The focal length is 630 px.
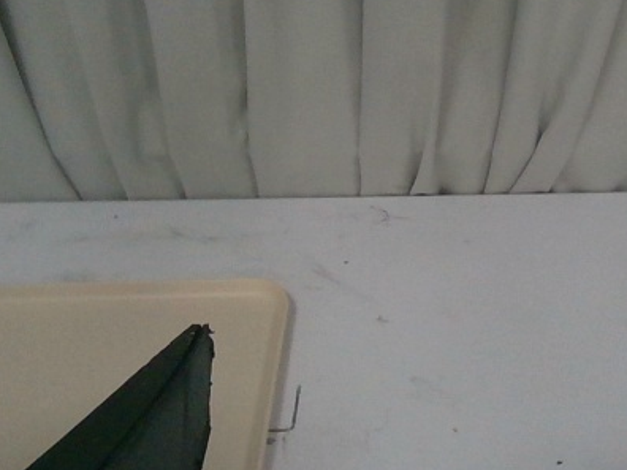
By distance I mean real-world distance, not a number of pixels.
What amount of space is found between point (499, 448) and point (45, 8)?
478mm

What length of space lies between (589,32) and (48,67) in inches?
17.99

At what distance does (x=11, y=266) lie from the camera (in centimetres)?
57.9

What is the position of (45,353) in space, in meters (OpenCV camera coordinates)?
(-0.191, 0.084, 0.486)

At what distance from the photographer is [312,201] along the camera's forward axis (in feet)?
2.052

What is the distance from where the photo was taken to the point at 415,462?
37.8 centimetres

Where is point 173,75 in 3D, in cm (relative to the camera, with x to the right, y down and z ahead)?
(-11.7, -13.6, 54.1)

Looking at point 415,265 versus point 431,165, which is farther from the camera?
point 431,165

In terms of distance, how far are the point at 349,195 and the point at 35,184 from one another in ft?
0.997

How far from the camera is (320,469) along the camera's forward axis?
0.382 metres

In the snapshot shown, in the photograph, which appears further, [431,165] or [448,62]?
[431,165]

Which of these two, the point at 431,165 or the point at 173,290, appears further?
the point at 431,165

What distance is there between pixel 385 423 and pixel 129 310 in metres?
0.227

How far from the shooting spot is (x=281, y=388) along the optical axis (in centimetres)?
43.6

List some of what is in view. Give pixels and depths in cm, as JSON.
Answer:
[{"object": "plate", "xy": [60, 386], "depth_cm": 45.8}]

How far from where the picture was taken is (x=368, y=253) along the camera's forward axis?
1.809 ft

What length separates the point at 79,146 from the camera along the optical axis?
609 millimetres

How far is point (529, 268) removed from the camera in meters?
0.516
